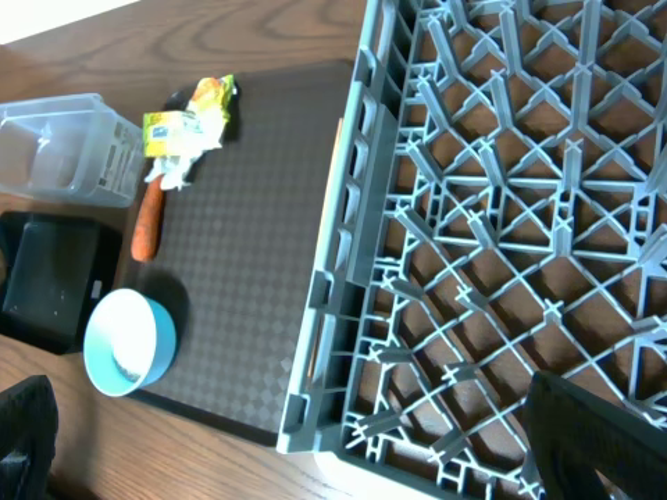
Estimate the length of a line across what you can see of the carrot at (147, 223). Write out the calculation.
True span ≈ 10.5 cm
Edge pixels: (142, 259), (155, 180)
Span in the image = √((155 − 142)² + (259 − 180)²) = 80 px
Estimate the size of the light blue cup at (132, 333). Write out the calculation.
True span ≈ 12.6 cm
Edge pixels: (103, 393), (150, 300)
Span in the image = √((150 − 103)² + (393 − 300)²) = 104 px
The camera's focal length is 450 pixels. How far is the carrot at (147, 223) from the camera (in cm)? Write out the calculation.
Depth = focal length × true span ÷ span in the image = 450 × 10.5 ÷ 80 = 59.1 cm
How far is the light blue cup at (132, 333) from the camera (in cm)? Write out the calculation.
Depth = focal length × true span ÷ span in the image = 450 × 12.6 ÷ 104 = 54.5 cm
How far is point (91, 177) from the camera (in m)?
0.561
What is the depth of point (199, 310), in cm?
52.5
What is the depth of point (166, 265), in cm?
56.8
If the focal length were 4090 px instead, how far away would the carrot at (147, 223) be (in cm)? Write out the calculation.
Depth = focal length × true span ÷ span in the image = 4090 × 10.5 ÷ 80 = 536.8 cm
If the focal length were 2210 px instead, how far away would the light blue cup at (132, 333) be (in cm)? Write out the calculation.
Depth = focal length × true span ÷ span in the image = 2210 × 12.6 ÷ 104 = 267.8 cm
